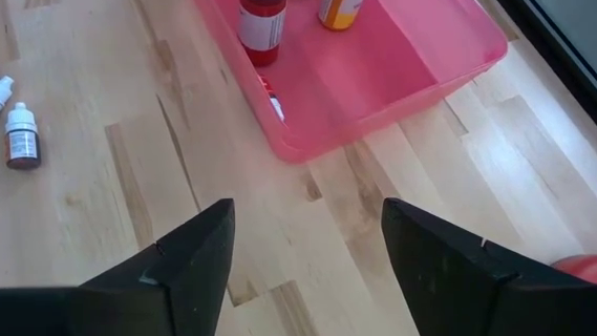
Q1. Is the gap between the camera and point column 146, row 30 smaller than 12 centimetres? Write 1 for yes and 0 for no.
A1. 0

Q2. Out of the red tray at column 410, row 71 and point column 35, row 244, which one is the farther away?
A2. The red tray at column 410, row 71, it's more distant.

Q3. Which is farther out, point column 404, row 315 or point column 489, row 156?
A3. Point column 489, row 156 is the more distant one.

Q4. Measure the straight-line distance from point column 35, row 244 to the red tray at column 410, row 71. Give it in cm.
A4. That's roughly 31.9 centimetres.

Q5. Distance of point column 539, row 69 from the lens in cm?
A5. 33.9 centimetres or so.

Q6. What is the depth value of point column 452, row 2 in cm?
A6. Around 27.9 centimetres.

